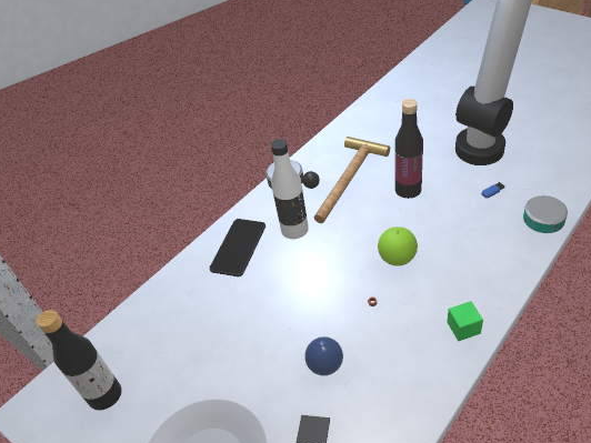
What depth does the camera see the bottle near (288, 193) at?
approx. 1.179m
What's the depth to the tile near (313, 431)?
approx. 0.950m
What distance is the block near (464, 321) from the camera at?
approx. 1.013m
